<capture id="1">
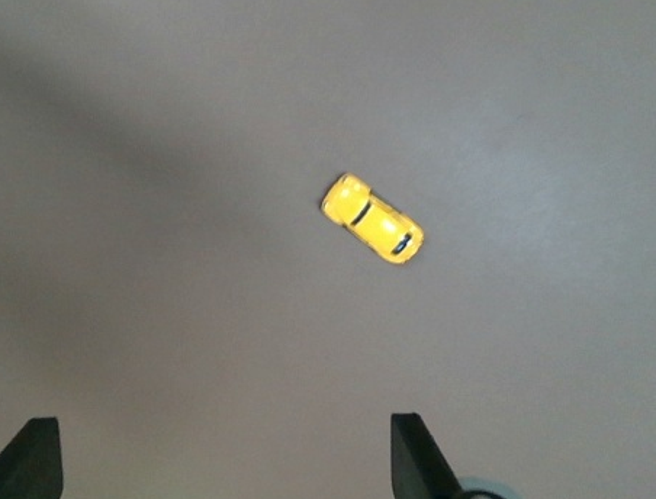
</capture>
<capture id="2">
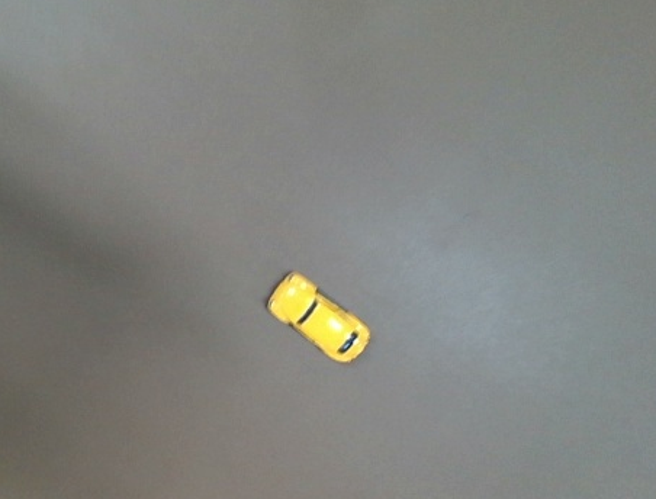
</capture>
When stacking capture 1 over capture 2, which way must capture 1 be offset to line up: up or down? Down
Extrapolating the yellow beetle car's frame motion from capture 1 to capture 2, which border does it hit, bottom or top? Bottom
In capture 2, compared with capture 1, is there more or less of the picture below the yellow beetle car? Less
